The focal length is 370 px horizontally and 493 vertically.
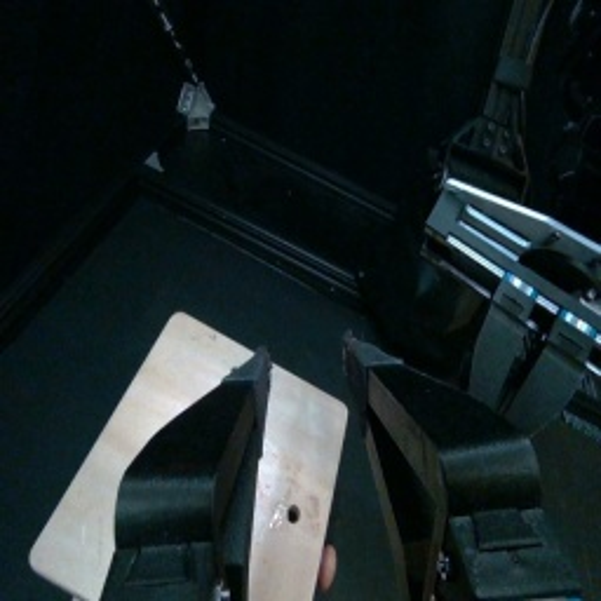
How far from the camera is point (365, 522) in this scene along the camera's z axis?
13.64 inches

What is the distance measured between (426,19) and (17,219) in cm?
51.7

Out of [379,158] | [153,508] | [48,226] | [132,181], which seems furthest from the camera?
[379,158]

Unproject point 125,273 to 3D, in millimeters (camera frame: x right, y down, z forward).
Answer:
(-206, -26, 430)

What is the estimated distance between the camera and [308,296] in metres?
0.485

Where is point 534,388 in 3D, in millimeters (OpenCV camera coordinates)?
(121, 34, 190)

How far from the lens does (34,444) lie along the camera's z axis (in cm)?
31.5

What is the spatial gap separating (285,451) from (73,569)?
0.126 metres

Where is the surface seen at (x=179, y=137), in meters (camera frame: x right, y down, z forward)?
(-0.199, -0.202, 0.597)

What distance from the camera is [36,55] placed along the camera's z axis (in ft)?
1.124

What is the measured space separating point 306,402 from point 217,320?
19.0 centimetres

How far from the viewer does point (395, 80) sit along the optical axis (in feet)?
1.756

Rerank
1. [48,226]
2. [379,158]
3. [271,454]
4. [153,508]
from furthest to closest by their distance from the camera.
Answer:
[379,158]
[48,226]
[271,454]
[153,508]

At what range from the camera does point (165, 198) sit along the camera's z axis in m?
0.504

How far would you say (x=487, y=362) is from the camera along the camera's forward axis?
7.78 inches

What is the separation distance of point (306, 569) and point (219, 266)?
12.55 inches

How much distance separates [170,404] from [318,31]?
0.464m

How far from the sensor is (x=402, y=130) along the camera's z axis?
56.9cm

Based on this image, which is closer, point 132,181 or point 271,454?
point 271,454

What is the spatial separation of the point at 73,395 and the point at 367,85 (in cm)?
48.7

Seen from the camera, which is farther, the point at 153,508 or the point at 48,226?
the point at 48,226

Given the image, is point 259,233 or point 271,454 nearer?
point 271,454

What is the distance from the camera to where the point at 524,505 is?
0.072m
